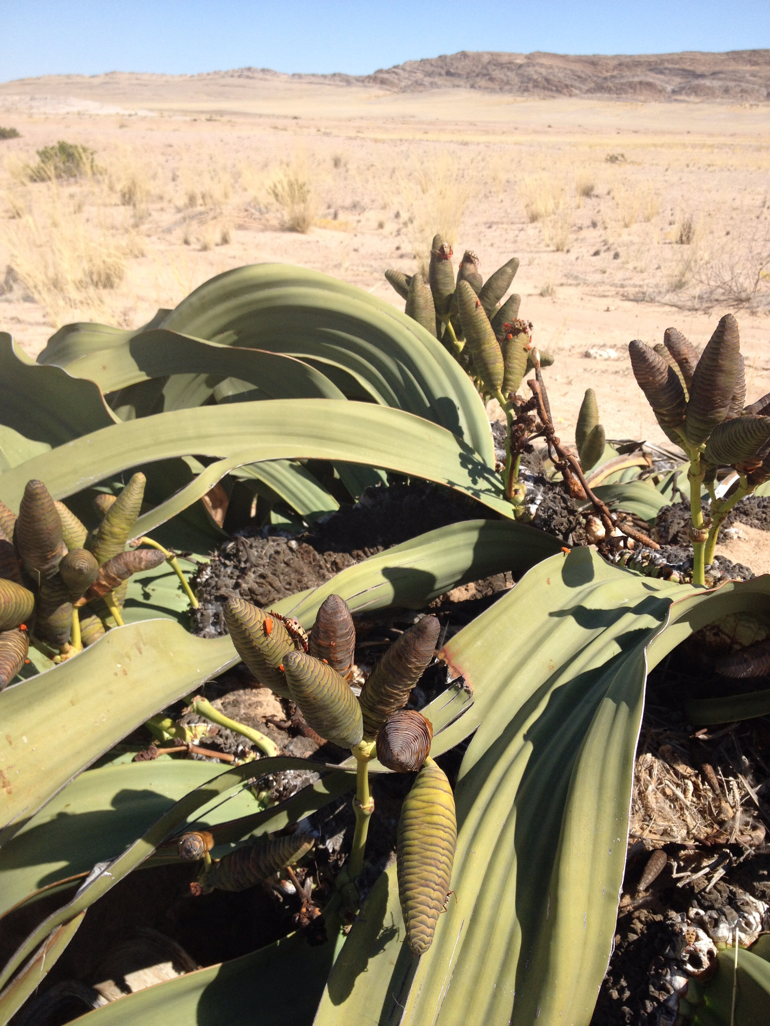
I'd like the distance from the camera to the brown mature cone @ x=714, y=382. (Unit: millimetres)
428 millimetres.
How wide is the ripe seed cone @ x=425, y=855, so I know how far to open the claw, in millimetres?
20 millimetres.
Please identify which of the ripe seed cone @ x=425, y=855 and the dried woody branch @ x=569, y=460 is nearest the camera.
The ripe seed cone.
